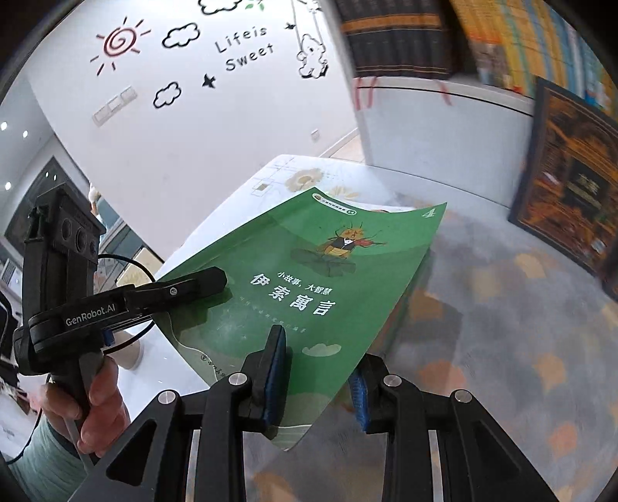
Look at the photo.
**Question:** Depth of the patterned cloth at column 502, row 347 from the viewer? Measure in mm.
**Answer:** Estimated at 181 millimeters.

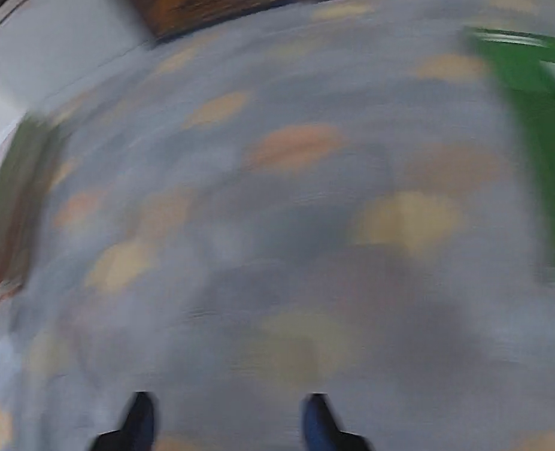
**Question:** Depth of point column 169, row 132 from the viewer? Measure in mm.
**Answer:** Estimated at 295 millimeters.

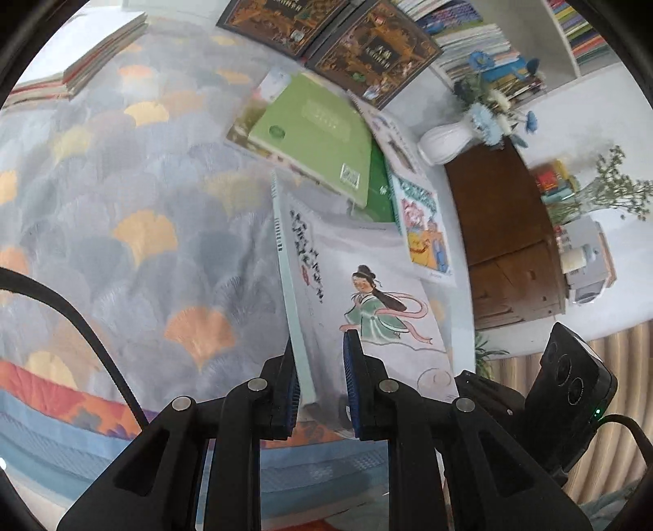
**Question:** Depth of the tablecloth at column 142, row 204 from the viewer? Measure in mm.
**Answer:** Estimated at 167 millimeters.

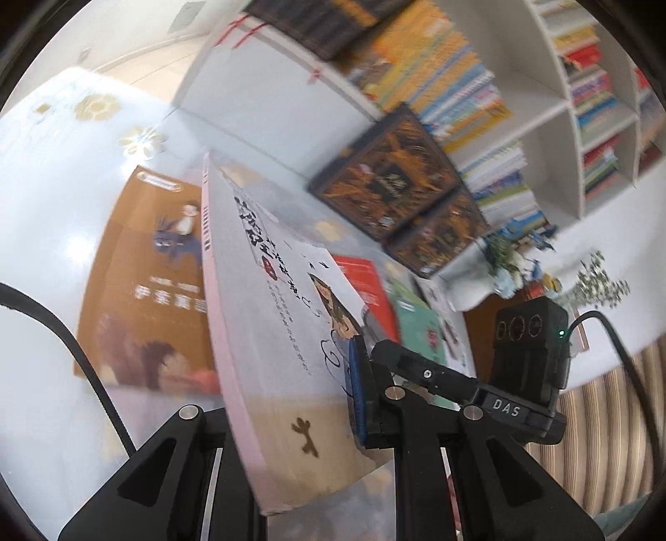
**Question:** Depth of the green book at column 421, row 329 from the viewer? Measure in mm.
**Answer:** Estimated at 435 millimeters.

